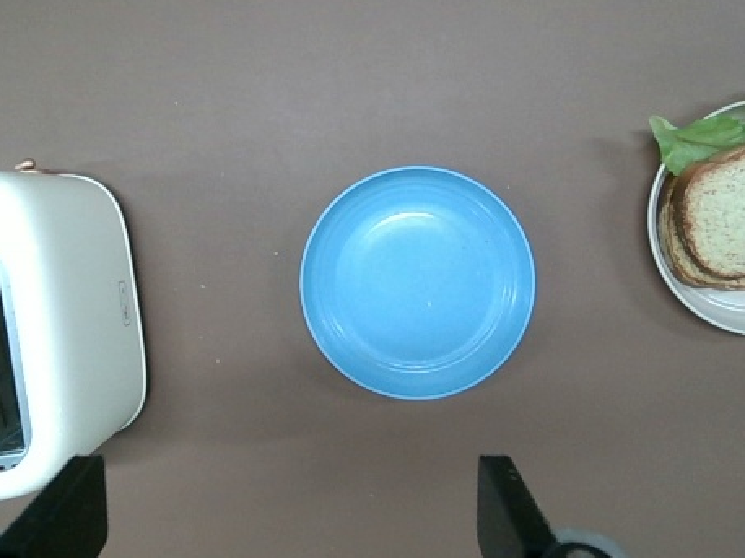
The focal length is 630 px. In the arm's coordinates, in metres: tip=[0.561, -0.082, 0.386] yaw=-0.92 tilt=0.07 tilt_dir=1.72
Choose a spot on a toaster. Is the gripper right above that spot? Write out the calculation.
Toaster: pixel (26, 303)
Where the gripper would land: (349, 275)
Error right in the image ~ -0.204 m
Error up in the image ~ 0.004 m
Image right, in the arm's axes = (cos(yaw), sin(yaw)) = (cos(-0.92), sin(-0.92)) = (0.606, -0.796)
Image up, in the arm's axes = (-sin(yaw), cos(yaw)) = (0.796, 0.606)
Move = error right * image right + error up * image up = -0.204 * (0.606, -0.796) + 0.004 * (0.796, 0.606) = (-0.120, 0.165) m
Goal = tip + move = (0.561, -0.082) + (-0.120, 0.165) = (0.441, 0.083) m
Distance to move = sqrt((-0.120)**2 + 0.165**2) = 0.204 m
Lined up (within 0.02 m)? 0.204 >= 0.02, so no
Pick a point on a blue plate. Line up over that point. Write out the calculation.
Blue plate: pixel (417, 272)
Where the gripper would land: (349, 275)
Error right in the image ~ 0.059 m
Error up in the image ~ 0.003 m
Image right, in the arm's axes = (cos(yaw), sin(yaw)) = (cos(-0.92), sin(-0.92)) = (0.606, -0.796)
Image up, in the arm's axes = (-sin(yaw), cos(yaw)) = (0.796, 0.606)
Move = error right * image right + error up * image up = 0.059 * (0.606, -0.796) + 0.003 * (0.796, 0.606) = (0.038, -0.045) m
Goal = tip + move = (0.561, -0.082) + (0.038, -0.045) = (0.599, -0.127) m
Distance to move = sqrt(0.038**2 + (-0.045)**2) = 0.059 m
Lined up before moving (within 0.02 m)? 0.059 >= 0.02, so no
